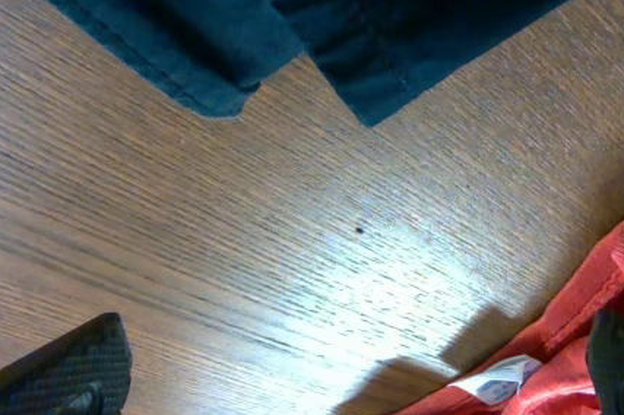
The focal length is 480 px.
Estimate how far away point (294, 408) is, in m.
0.21
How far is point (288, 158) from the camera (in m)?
0.14
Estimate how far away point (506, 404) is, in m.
0.21
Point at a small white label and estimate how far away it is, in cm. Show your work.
Pixel: (496, 385)
Edges: (472, 394), (540, 363)
Apparent span = √((540 − 472)² + (394 − 363)²) = 75 px
Actual span ≈ 3.3 cm
Distance = focal length × actual span ÷ apparent span = 480 × 3.3 ÷ 75 = 21.1 cm
